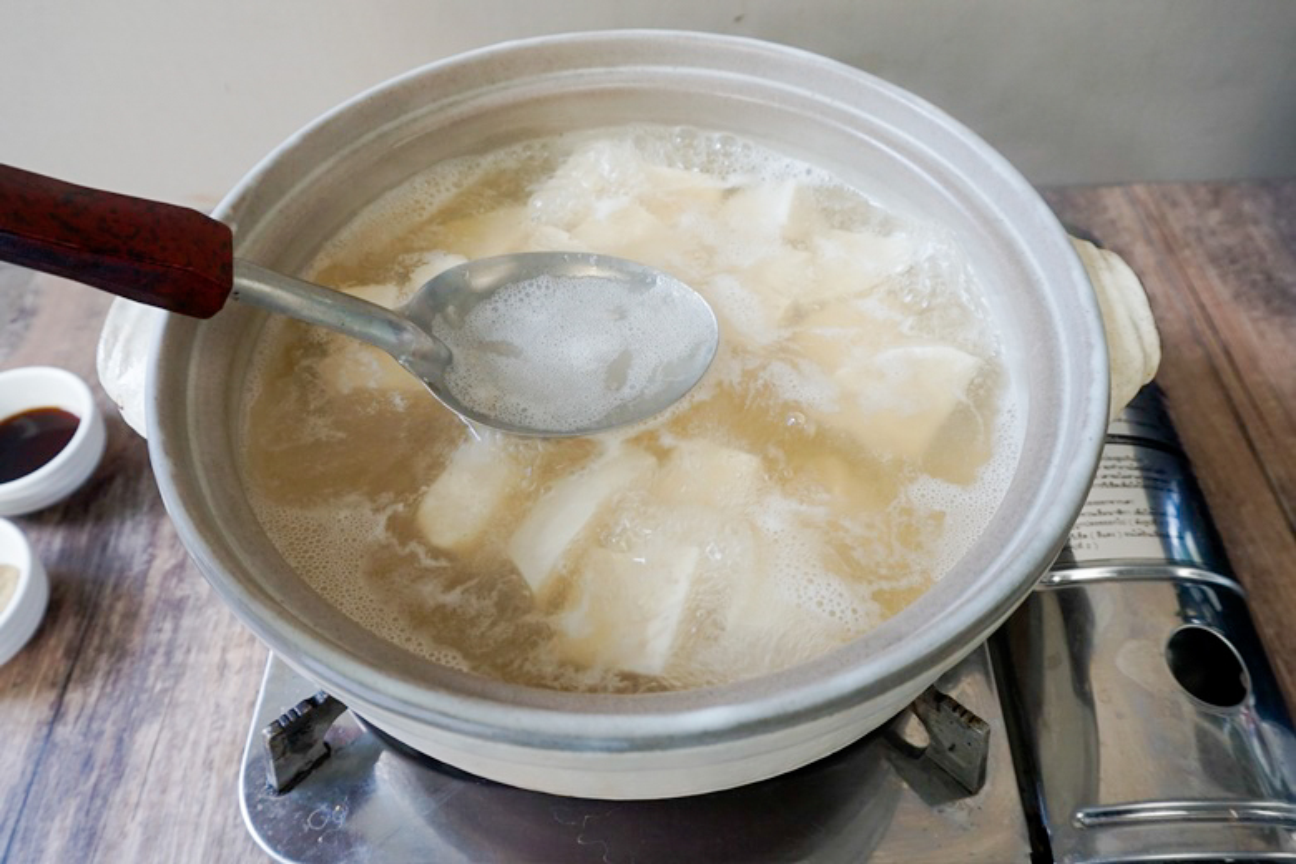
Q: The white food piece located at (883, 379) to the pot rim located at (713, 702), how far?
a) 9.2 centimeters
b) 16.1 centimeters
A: b
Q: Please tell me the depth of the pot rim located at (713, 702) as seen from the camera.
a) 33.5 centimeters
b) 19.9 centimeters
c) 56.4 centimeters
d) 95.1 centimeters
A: a
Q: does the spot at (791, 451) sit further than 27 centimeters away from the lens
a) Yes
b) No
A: a
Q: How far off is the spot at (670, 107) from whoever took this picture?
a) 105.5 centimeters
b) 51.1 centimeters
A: b
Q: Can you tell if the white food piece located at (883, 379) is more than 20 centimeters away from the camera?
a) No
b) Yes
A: b
